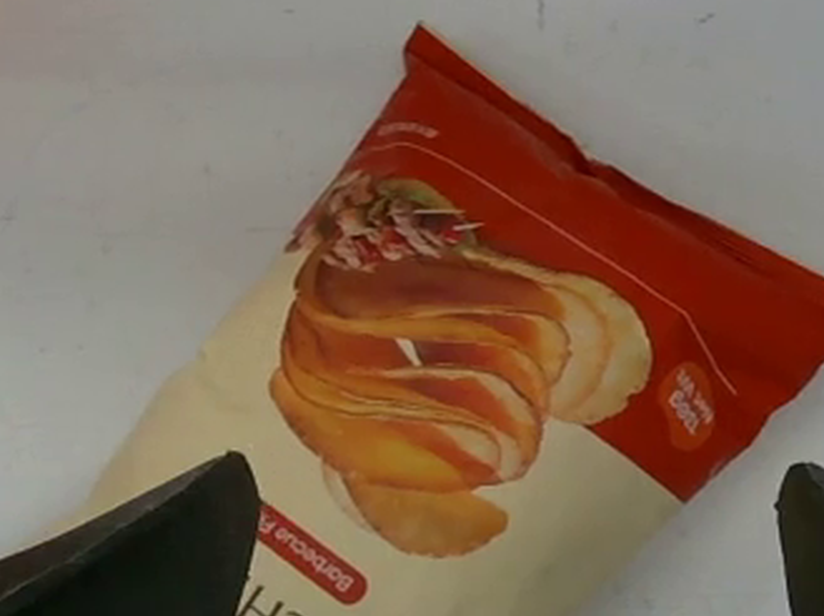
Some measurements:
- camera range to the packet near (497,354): 28 cm.
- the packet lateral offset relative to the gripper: 1 cm to the left.
